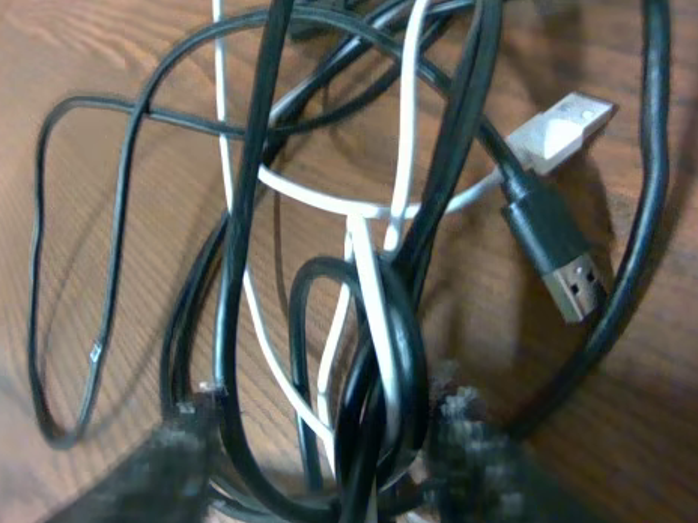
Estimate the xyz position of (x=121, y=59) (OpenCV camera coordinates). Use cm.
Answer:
(-15.5, -13.7, 31.8)

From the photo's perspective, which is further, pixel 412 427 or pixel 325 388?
pixel 325 388

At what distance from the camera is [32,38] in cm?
46.5

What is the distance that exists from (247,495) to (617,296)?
0.364ft

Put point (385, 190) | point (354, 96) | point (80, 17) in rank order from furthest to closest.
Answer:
point (80, 17)
point (354, 96)
point (385, 190)

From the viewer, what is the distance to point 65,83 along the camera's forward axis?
0.364m

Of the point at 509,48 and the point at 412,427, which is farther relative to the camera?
the point at 509,48

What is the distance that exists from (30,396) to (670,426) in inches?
10.44

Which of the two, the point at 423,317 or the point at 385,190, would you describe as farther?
the point at 385,190

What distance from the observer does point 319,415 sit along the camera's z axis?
5.62 inches

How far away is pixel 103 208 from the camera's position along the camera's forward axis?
0.261m

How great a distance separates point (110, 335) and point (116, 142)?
12.6 cm

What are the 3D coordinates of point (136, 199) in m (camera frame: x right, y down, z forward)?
(-0.110, -0.032, 0.245)

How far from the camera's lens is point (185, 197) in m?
0.220

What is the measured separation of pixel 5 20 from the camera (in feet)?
1.851

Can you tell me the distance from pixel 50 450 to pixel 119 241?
0.101m

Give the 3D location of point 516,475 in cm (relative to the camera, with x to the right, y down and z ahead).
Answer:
(2.3, 2.9, 6.8)

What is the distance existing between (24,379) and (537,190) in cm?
26.4

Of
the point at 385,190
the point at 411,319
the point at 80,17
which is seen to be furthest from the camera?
the point at 80,17

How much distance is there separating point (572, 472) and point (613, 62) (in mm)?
104

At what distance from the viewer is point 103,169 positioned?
0.910ft

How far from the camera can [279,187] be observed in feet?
0.575

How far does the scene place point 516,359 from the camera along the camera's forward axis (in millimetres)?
121
